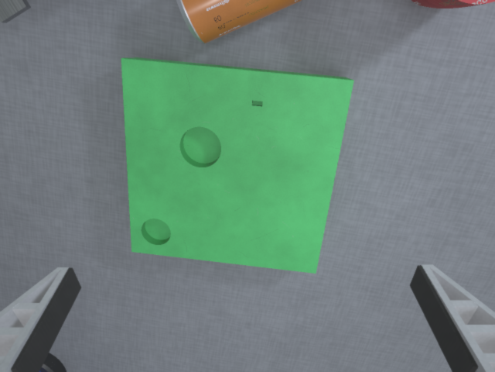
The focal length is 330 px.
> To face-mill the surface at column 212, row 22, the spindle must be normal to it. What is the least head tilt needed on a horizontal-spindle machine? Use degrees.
about 50 deg
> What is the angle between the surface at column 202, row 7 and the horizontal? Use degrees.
about 11 deg
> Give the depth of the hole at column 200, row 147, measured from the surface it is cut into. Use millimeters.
about 13 mm
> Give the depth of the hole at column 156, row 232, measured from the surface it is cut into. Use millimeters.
about 11 mm
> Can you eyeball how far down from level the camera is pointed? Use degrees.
about 68 deg
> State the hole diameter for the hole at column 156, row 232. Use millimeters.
about 32 mm
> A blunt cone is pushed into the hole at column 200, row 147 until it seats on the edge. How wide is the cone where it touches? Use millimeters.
about 39 mm
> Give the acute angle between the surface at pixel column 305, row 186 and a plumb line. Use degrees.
about 90 deg
